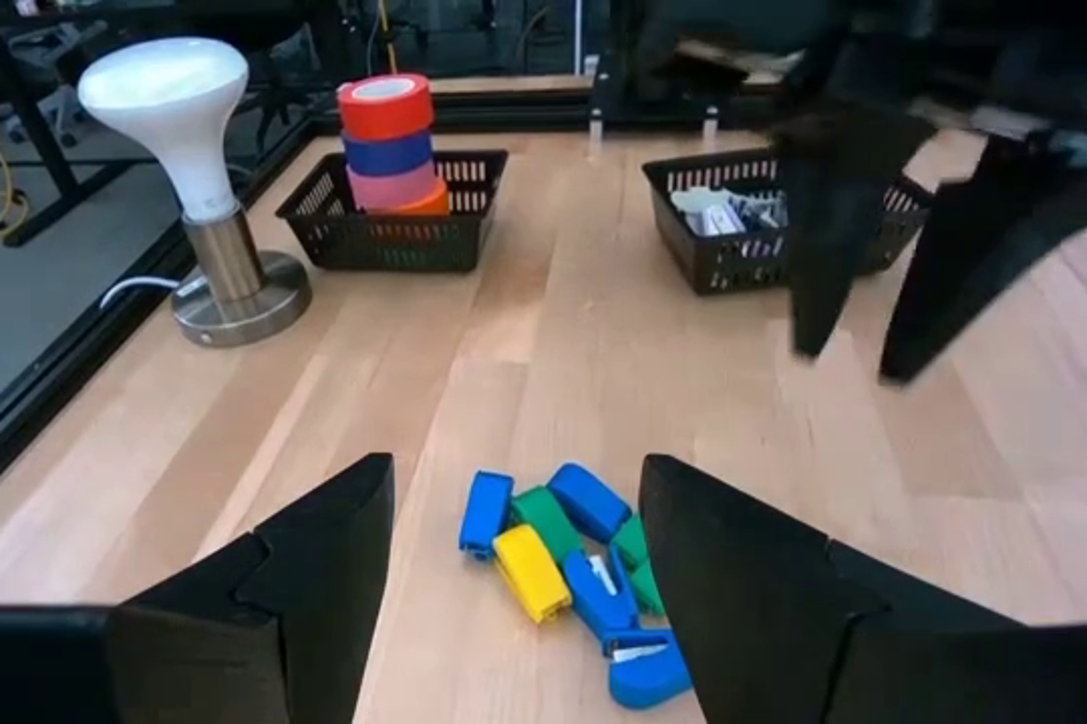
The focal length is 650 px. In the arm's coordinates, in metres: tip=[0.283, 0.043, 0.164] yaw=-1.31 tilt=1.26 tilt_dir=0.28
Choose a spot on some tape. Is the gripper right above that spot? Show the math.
Tape: at (383, 101)
Going straight down, the gripper lands: below the image
Offset right in the image ≈ -0.060 m
Offset up in the image ≈ 0.363 m
Image right, in the arm's axes = (cos(yaw), sin(yaw)) = (cos(-1.31), sin(-1.31)) = (0.258, -0.966)
Image up, in the arm's axes = (-sin(yaw), cos(yaw)) = (0.966, 0.258)
Move = offset right × image right + offset up × image up = -0.060 × (0.258, -0.966) + 0.363 × (0.966, 0.258) = (0.335, 0.152) m
New position = tip + move = (0.283, 0.043) + (0.335, 0.152) = (0.618, 0.195) m
Distance to move = √(0.335² + 0.152²) = 0.368 m
Lined up (within 0.02 m)? 0.368 ≥ 0.02, so no
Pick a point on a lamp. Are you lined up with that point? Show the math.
Lamp: at (160, 89)
Going straight down, the gripper lands: below the image
Offset right in the image ≈ -0.172 m
Offset up in the image ≈ 0.299 m
Image right, in the arm's axes = (cos(yaw), sin(yaw)) = (cos(-1.31), sin(-1.31)) = (0.258, -0.966)
Image up, in the arm's axes = (-sin(yaw), cos(yaw)) = (0.966, 0.258)
Move = offset right × image right + offset up × image up = -0.172 × (0.258, -0.966) + 0.299 × (0.966, 0.258) = (0.244, 0.243) m
New position = tip + move = (0.283, 0.043) + (0.244, 0.243) = (0.527, 0.286) m
Distance to move = √(0.244² + 0.243²) = 0.344 m
Lined up (within 0.02 m)? 0.344 ≥ 0.02, so no
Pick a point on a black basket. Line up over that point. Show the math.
Black basket: at (353, 240)
Going straight down, the gripper lands: below the image
Offset right in the image ≈ -0.095 m
Offset up in the image ≈ 0.361 m
Image right, in the arm's axes = (cos(yaw), sin(yaw)) = (cos(-1.31), sin(-1.31)) = (0.258, -0.966)
Image up, in the arm's axes = (-sin(yaw), cos(yaw)) = (0.966, 0.258)
Move = offset right × image right + offset up × image up = -0.095 × (0.258, -0.966) + 0.361 × (0.966, 0.258) = (0.324, 0.185) m
New position = tip + move = (0.283, 0.043) + (0.324, 0.185) = (0.607, 0.228) m
Distance to move = √(0.324² + 0.185²) = 0.373 m
Lined up before the move (within 0.02 m)? 0.373 ≥ 0.02, so no
